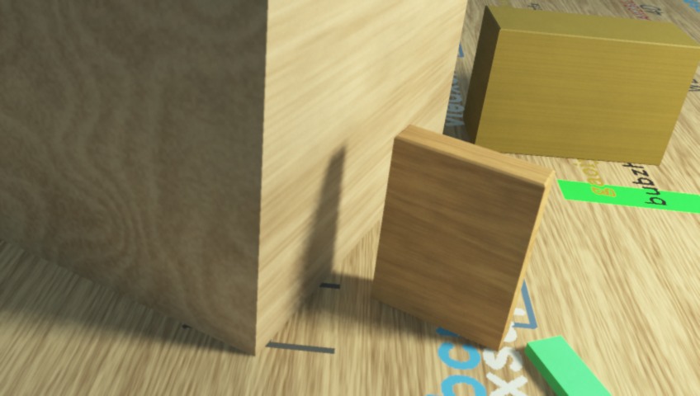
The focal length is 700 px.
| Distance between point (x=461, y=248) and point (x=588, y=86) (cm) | 19.4 cm |
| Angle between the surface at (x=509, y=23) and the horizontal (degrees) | 0° |
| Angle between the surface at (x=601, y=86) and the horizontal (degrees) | 90° |
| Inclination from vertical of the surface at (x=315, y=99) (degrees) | 0° |
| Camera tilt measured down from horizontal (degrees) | 32° |
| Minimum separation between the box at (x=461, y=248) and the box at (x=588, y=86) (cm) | 15.1 cm |
